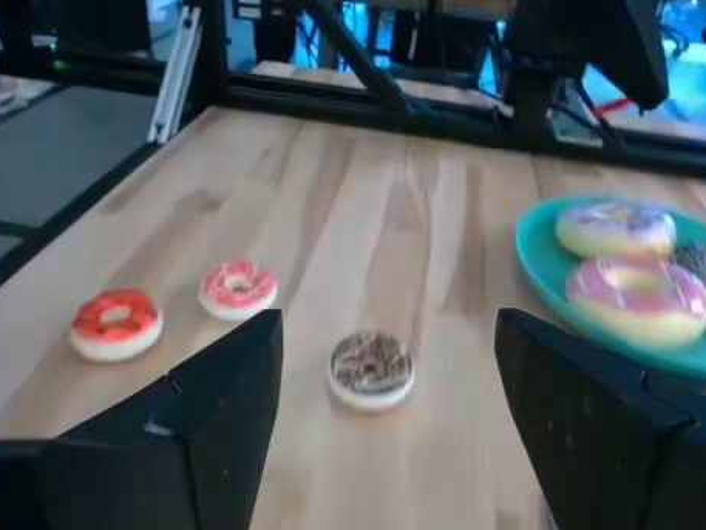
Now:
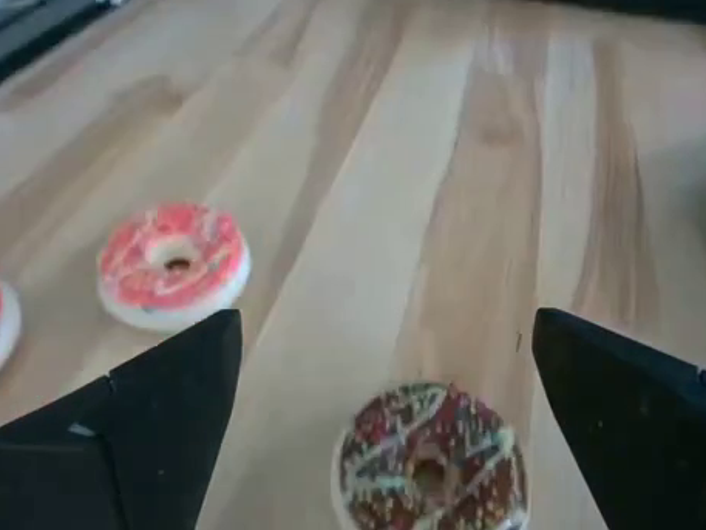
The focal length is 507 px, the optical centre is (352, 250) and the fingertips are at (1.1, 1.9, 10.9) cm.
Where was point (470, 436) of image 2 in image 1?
[387, 349]
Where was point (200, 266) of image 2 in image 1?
[253, 288]
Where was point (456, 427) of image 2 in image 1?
[381, 346]
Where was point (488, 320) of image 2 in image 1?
[399, 316]
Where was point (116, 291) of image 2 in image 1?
[213, 300]
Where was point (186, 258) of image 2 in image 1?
[243, 286]
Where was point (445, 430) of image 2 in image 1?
[376, 348]
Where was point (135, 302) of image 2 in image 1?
[222, 305]
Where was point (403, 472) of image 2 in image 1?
[359, 363]
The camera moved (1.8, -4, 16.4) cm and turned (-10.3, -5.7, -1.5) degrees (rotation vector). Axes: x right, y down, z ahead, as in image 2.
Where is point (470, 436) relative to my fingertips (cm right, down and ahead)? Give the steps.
In image 1: (387, 349)
Lens distortion: small
Without the rotation = (387, 349) rotated by (10.3, 5.7, 1.5) degrees = (436, 259)
Parallax in y = 259 - 436 = -177 px
Pixels from centre = 259 - 250 = 9 px
Depth = (focal length * move down - pixels from centre * move ahead) / parallax = (507 * (-4) - 9 * 16.4) / (-177) = (-2028 - 147.6) / (-177) = -2175.6 / (-177) = 12.3 cm
Right of the camera = (x - centre x) * depth / focal length = (470 - 352) * 12.3 / 507 = 2.9 cm
Down from the camera = (y - centre y) * depth / focal length = (436 - 250) * 12.3 / 507 = 4.5 cm
From the fingertips = (right, down, depth) - fingertips = (2.9, 4.5, 12.3) - (1.1, 1.9, 10.9) = (1.8, 2.6, 1.4) cm
Between the fingers? no
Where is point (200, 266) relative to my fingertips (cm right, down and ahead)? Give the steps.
In image 1: (253, 288)
Lens distortion: small
Without the rotation = (253, 288) rotated by (10.3, 5.7, 1.5) degrees = (305, 195)
Parallax in x = 305 - 200 = 105 px
Pixels from centre = 305 - 352 = -47 px
Depth = (focal length * move right - pixels from centre * move ahead) / parallax = (507 * 1.8 - (-47) * 16.4) / 105 = (912.6 - (-770.8)) / 105 = 1683.4 / 105 = 16.0 cm
Right of the camera = (x - centre x) * depth / focal length = (200 - 352) * 16.0 / 507 = -4.8 cm
Down from the camera = (y - centre y) * depth / focal length = (266 - 250) * 16.0 / 507 = 0.5 cm
From the fingertips = (right, down, depth) - fingertips = (-4.8, 0.5, 16.0) - (1.1, 1.9, 10.9) = (-5.9, -1.4, 5.1) cm
Between the fingers? no
